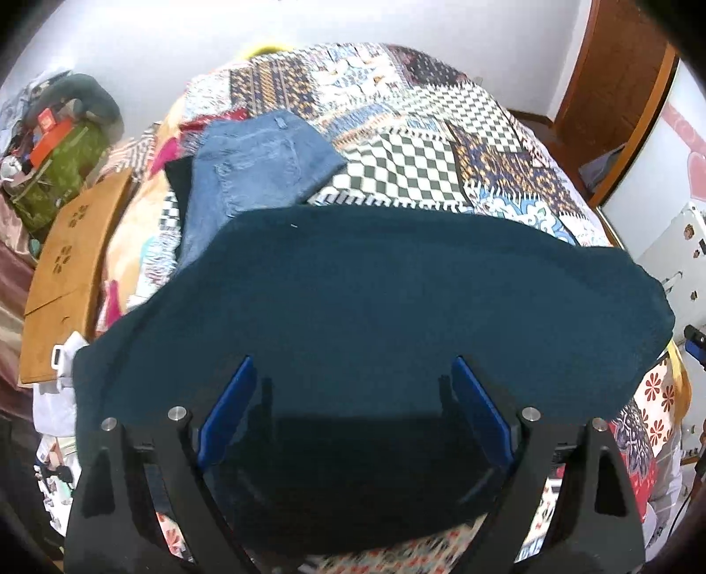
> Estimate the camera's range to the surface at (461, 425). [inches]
~4.8 in.
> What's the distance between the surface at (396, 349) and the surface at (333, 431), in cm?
~5.8 cm.
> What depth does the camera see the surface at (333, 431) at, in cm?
~12.8 cm.
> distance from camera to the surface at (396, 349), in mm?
~150 mm.
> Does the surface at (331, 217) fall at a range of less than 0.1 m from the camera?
Nope.
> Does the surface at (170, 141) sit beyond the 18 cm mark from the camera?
Yep.
